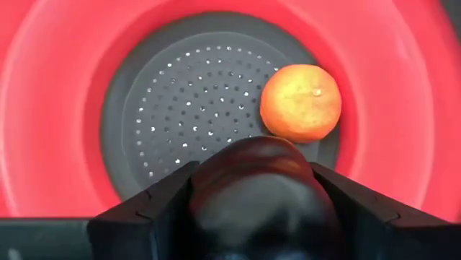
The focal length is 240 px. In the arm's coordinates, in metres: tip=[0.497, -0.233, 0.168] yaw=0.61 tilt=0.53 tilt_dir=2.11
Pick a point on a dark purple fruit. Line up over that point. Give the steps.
Dark purple fruit: at (251, 180)
Where the gripper would land: (254, 171)
Offset right in the picture ≈ -0.007 m
Offset up in the picture ≈ -0.003 m
Picture right, in the arm's axes = (cos(yaw), sin(yaw)) = (cos(0.61), sin(0.61)) = (0.820, 0.573)
Picture up, in the arm's axes = (-sin(yaw), cos(yaw)) = (-0.573, 0.820)
Move = offset right × picture right + offset up × picture up = -0.007 × (0.820, 0.573) + (-0.003) × (-0.573, 0.820) = (-0.004, -0.006) m
New position = tip + move = (0.497, -0.233) + (-0.004, -0.006) = (0.493, -0.239) m
Length of the move = √((-0.004)² + (-0.006)²) = 0.007 m
Lined up before the move (within 0.02 m)? 0.007 < 0.02, so yes
